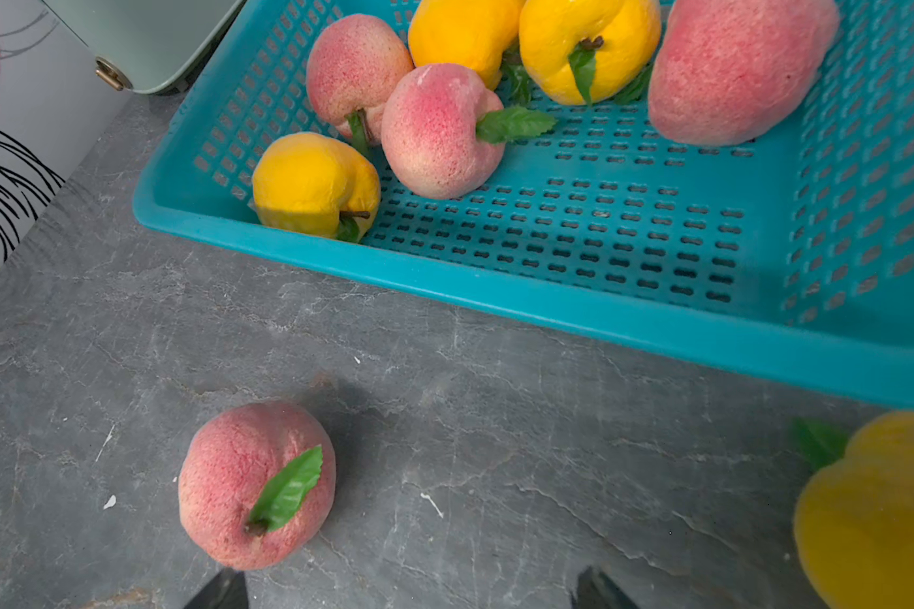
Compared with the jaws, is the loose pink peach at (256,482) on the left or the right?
Left
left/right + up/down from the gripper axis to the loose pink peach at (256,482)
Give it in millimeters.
Left: 70 mm and down: 68 mm
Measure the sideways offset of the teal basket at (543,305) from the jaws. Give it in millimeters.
Right: 39 mm
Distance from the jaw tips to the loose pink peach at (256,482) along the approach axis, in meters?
0.077 m
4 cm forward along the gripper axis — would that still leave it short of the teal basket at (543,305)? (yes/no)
Yes
